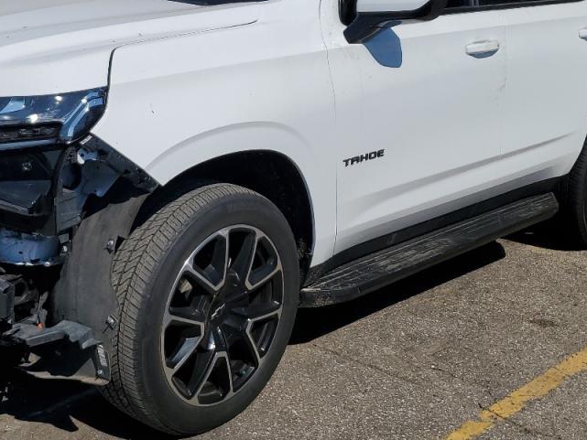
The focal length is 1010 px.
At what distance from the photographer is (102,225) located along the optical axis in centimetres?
320

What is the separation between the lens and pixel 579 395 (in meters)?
4.37

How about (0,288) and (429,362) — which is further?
(429,362)

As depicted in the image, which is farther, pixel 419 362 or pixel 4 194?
pixel 419 362

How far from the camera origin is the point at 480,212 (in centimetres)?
509

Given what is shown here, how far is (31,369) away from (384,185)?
172 cm

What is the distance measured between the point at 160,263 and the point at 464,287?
2.67 m

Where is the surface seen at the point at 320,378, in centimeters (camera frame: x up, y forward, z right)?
(-67, 435, 11)

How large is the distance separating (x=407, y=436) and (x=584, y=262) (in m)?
2.55

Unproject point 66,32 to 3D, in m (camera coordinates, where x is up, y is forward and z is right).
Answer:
(0.63, 3.29, -0.76)

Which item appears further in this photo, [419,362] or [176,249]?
[419,362]

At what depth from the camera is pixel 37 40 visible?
3187 mm

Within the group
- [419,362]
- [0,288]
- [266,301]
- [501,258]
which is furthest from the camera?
[501,258]

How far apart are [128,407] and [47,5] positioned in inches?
62.7

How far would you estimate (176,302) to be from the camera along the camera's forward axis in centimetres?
352

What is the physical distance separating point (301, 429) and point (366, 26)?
1588mm

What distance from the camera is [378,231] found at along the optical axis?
442cm

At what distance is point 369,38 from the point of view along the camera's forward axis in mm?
4042

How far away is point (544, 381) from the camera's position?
4.47m

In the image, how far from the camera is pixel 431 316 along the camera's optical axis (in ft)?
16.8

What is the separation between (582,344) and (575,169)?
1.23 m

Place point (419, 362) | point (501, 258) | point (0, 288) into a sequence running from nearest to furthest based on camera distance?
1. point (0, 288)
2. point (419, 362)
3. point (501, 258)

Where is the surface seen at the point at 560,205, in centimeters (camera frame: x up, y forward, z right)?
(9, 591, 150)
